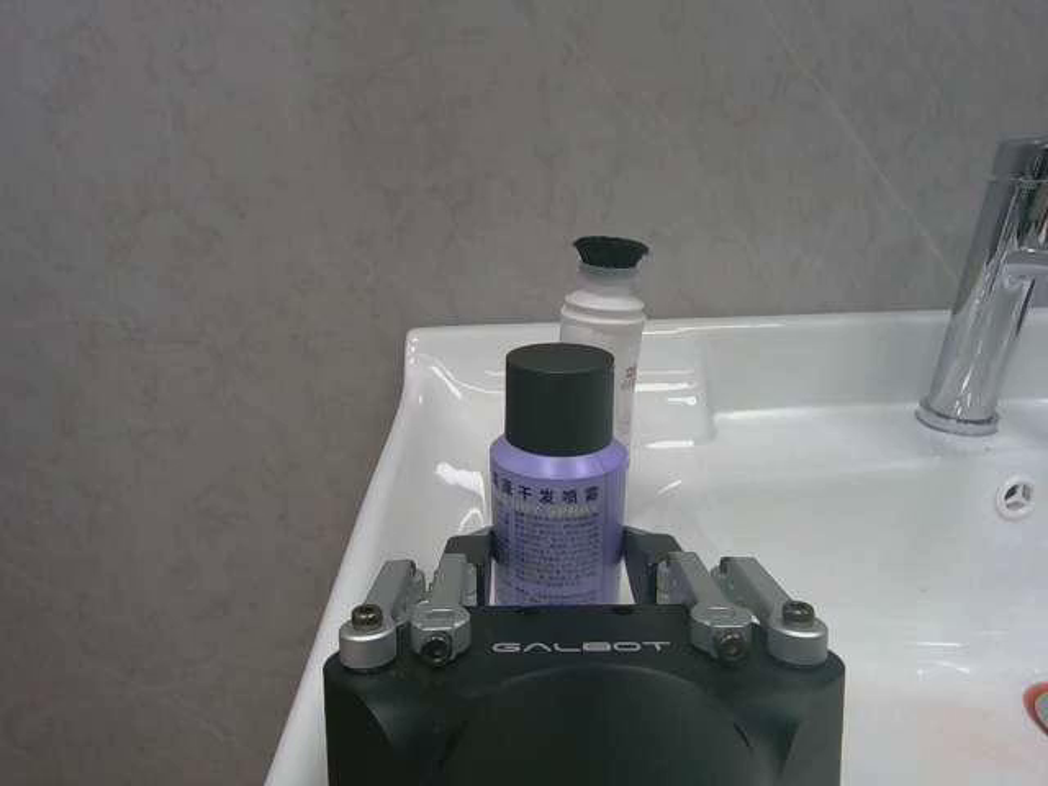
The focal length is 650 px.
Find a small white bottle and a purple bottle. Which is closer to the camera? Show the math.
Small white bottle: at (601, 315), depth ≈ 28.8 cm
Purple bottle: at (559, 465), depth ≈ 19.7 cm
Compare the depths: 19.7 < 28.8
Closer: purple bottle
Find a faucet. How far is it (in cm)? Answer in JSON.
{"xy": [1009, 241], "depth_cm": 39.9}
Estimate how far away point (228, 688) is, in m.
0.58
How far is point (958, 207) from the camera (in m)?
0.48
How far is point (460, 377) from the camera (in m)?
0.45
